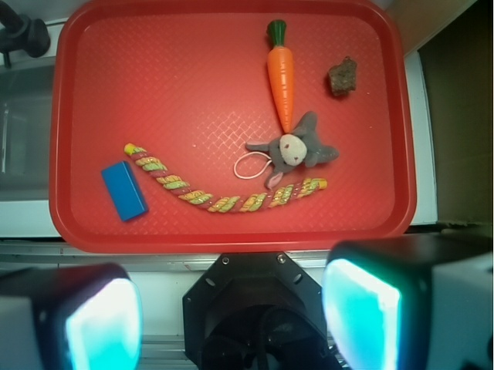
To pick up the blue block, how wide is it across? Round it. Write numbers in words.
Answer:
Three centimetres.
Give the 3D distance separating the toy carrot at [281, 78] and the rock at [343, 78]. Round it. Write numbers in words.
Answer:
Seven centimetres.
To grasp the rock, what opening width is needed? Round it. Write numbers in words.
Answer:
Three centimetres.
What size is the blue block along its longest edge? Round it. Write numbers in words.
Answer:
Six centimetres.
